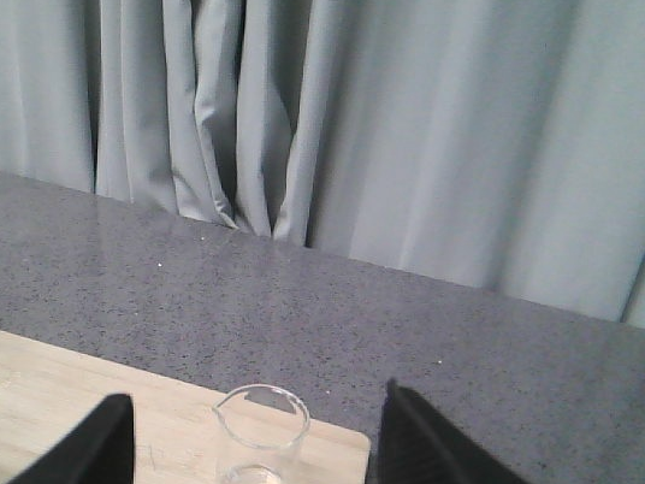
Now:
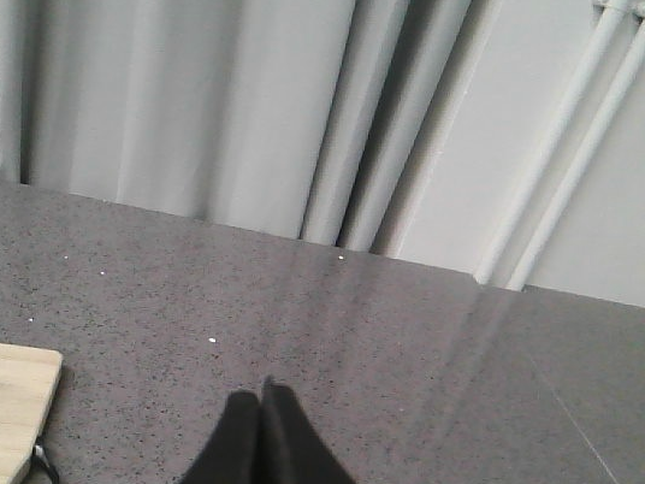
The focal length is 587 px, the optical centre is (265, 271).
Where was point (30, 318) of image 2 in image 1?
[327, 390]
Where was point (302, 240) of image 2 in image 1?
[627, 323]
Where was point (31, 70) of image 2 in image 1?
[328, 137]
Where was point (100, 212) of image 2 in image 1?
[384, 279]
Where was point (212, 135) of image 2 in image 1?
[516, 197]
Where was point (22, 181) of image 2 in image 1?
[306, 244]
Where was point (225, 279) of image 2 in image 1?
[536, 366]
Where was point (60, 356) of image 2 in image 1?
[368, 441]
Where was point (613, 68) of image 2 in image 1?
out of view
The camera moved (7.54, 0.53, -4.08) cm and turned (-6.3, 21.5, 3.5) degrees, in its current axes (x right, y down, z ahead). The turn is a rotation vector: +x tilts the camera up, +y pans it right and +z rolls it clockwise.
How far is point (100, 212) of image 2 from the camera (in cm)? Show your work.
In image 1: (384, 279)
Lens distortion: small
Corrected for the turn = (384, 279) rotated by (6.3, -21.5, -3.5) degrees = (159, 213)
Shift in x = 159 - 100 = 59 px
Pixels from centre = 159 - 265 = -106 px
Depth = (focal length * move right - pixels from centre * move ahead) / shift = (587 * 7.54 - (-106) * (-4.08)) / 59 = (4425.98 - 432.48) / 59 = 3993.5 / 59 = 67.7 cm
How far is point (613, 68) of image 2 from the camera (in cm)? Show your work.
In image 1: out of view, so can't triangulate
Depth by eye ≈ 65.8 cm
